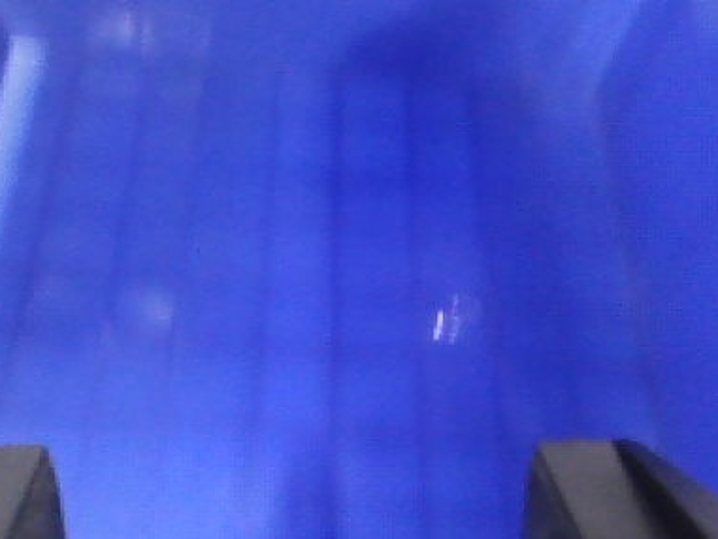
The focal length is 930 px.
farther from camera: pixel x=423, y=163 than pixel x=72, y=496?
yes
From the camera, how far is pixel x=464, y=319 in meters?
0.387 m
Of pixel x=398, y=473 and pixel x=605, y=208, which is a longer way from the camera?
pixel x=605, y=208
